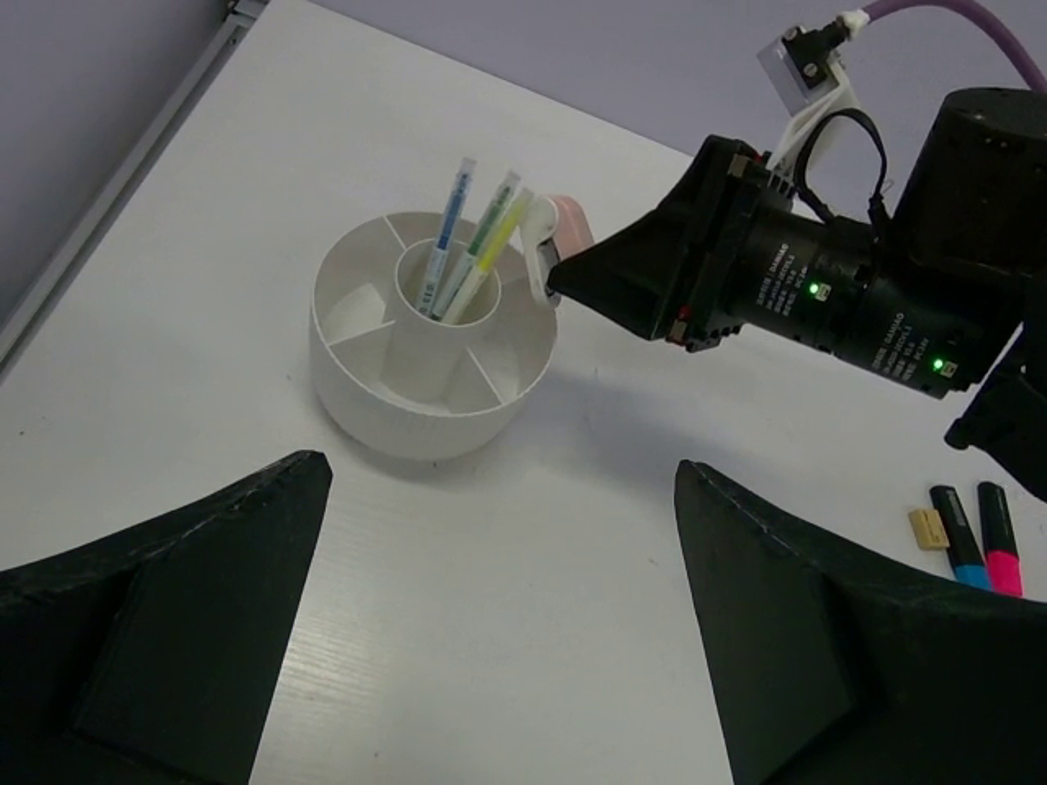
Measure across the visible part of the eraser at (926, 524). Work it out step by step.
True size ~ 3.4 cm
Edges: (922, 509), (935, 550)
Size in the image = sqrt((935 - 922)**2 + (550 - 509)**2) = 43 px
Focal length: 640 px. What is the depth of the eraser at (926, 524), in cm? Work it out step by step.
Depth = focal length * true size / size in the image = 640 * 3.4 / 43 = 50.6 cm
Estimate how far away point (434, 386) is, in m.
0.40
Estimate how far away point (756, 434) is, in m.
0.54
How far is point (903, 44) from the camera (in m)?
0.57
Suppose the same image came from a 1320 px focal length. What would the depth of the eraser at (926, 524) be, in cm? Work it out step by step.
Depth = focal length * true size / size in the image = 1320 * 3.4 / 43 = 104.4 cm
